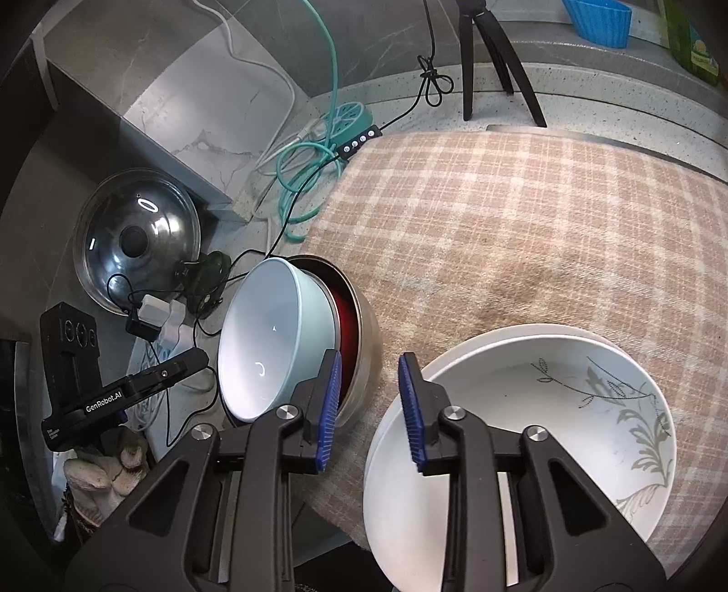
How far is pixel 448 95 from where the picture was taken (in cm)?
35.1

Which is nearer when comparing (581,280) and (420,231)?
(581,280)

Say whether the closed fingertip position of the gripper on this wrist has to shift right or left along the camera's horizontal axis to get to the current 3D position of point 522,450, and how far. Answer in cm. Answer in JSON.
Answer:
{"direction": "right", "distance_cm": 4.4}

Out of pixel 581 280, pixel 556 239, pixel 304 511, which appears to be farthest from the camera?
pixel 304 511

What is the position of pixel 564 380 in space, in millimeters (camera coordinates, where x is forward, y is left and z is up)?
(118, -108, -50)

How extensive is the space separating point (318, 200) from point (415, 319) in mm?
255

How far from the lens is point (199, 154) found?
0.37 m

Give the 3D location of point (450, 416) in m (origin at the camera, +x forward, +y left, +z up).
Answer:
(0.076, -0.026, -0.039)

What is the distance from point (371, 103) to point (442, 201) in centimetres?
33.7

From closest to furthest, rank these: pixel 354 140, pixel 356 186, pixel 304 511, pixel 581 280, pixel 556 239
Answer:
pixel 581 280 < pixel 556 239 < pixel 304 511 < pixel 356 186 < pixel 354 140

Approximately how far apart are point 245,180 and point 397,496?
51.1 cm

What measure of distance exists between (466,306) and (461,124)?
10.51 inches

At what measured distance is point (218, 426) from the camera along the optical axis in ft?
1.04

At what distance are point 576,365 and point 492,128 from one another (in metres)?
0.30

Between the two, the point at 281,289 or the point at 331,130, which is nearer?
the point at 281,289

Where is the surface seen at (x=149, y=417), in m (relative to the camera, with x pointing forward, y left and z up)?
(0.422, 0.463, -0.278)

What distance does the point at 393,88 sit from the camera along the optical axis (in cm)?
39.0

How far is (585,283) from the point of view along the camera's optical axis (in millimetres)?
152

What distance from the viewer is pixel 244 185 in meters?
0.45

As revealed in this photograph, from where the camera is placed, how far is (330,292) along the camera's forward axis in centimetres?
17.2

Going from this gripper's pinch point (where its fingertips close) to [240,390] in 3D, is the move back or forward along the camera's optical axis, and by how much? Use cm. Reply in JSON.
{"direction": "forward", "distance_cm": 4.9}

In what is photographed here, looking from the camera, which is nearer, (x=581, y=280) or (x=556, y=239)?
(x=581, y=280)

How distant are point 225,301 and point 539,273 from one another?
0.42 m

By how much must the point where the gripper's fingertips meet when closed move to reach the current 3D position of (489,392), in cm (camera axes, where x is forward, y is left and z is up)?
(1.0, -6.9, -2.2)

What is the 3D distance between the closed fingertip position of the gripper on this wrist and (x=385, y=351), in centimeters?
8.8

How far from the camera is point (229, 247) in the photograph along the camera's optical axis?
47.5 centimetres

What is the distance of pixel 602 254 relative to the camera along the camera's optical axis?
0.15 meters
